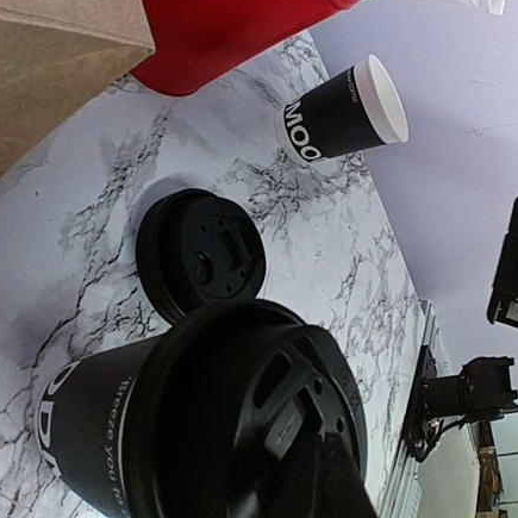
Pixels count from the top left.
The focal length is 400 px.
(1) Answer right or left: which side of the gripper is the black lid at (199, 255) on in the image? Format: JSON
Solution: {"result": "left"}
(2) I need the red cup at (220, 2) lined up with the gripper without moving the gripper. Should I move it left or right, as it appears in the image? Format: JSON
Solution: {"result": "right"}
(3) Image question: is the red cup at (220, 2) up or down from the black lid at (199, 255)? Format: JSON
Solution: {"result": "up"}
